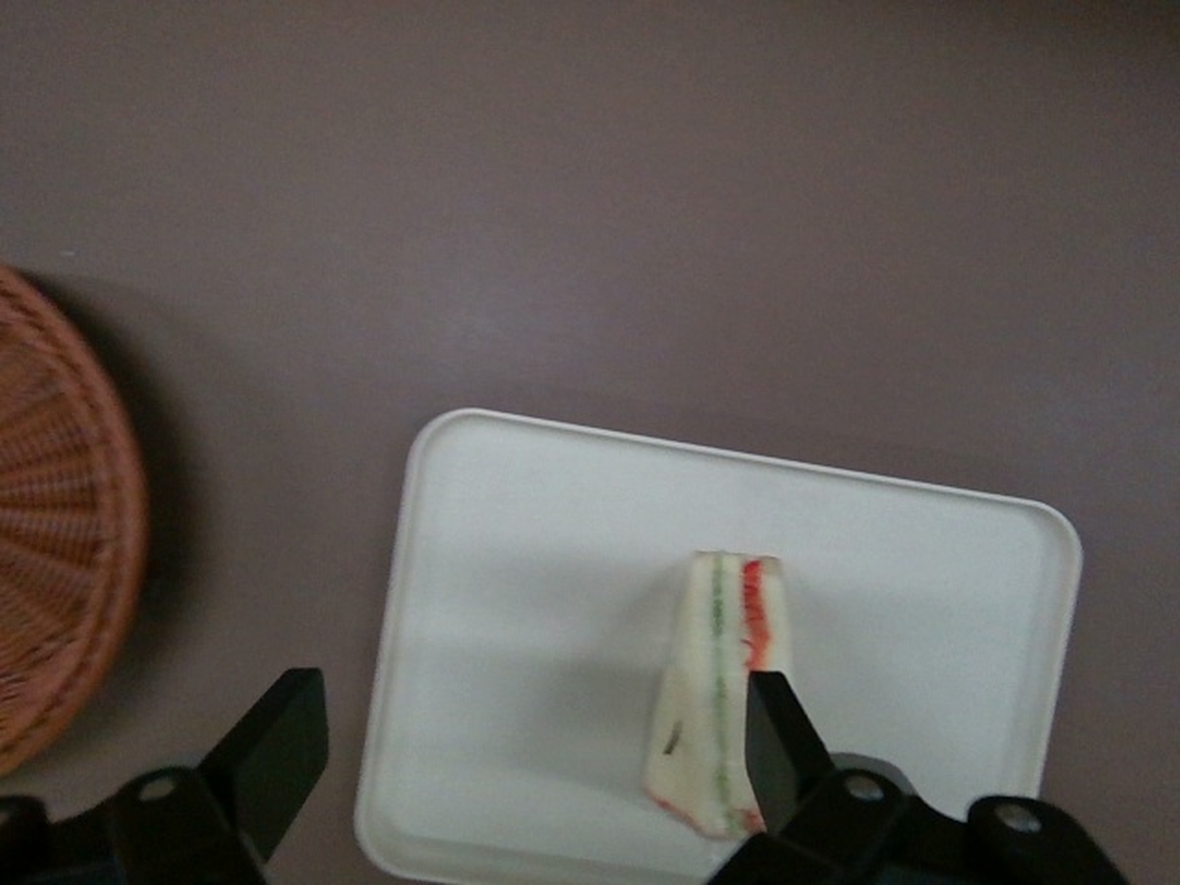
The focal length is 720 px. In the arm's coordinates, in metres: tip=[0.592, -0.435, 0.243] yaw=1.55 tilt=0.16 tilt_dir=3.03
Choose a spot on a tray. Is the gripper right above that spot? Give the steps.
Tray: at (546, 535)
Spot straight below the gripper: (565, 544)
Error right in the image ≈ -0.010 m
Error up in the image ≈ 0.005 m
Image right, in the arm's axes = (cos(yaw), sin(yaw)) = (cos(1.55), sin(1.55)) = (0.021, 1.000)
Image up, in the arm's axes = (-sin(yaw), cos(yaw)) = (-1.000, 0.021)
Move = error right × image right + error up × image up = -0.010 × (0.021, 1.000) + 0.005 × (-1.000, 0.021) = (-0.005, -0.010) m
New position = tip + move = (0.592, -0.435) + (-0.005, -0.010) = (0.587, -0.445) m
Distance to move = √((-0.005)² + (-0.010)²) = 0.011 m
Lined up (within 0.02 m)? 0.011 < 0.02, so yes
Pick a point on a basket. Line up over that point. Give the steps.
Basket: at (70, 471)
Spot straight below the gripper: (565, 544)
Error right in the image ≈ -0.264 m
Error up in the image ≈ 0.045 m
Image right, in the arm's axes = (cos(yaw), sin(yaw)) = (cos(1.55), sin(1.55)) = (0.021, 1.000)
Image up, in the arm's axes = (-sin(yaw), cos(yaw)) = (-1.000, 0.021)
Move = error right × image right + error up × image up = -0.264 × (0.021, 1.000) + 0.045 × (-1.000, 0.021) = (-0.051, -0.263) m
New position = tip + move = (0.592, -0.435) + (-0.051, -0.263) = (0.541, -0.698) m
Distance to move = √((-0.051)² + (-0.263)²) = 0.268 m
Already lined up (within 0.02 m)? 0.268 ≥ 0.02, so no
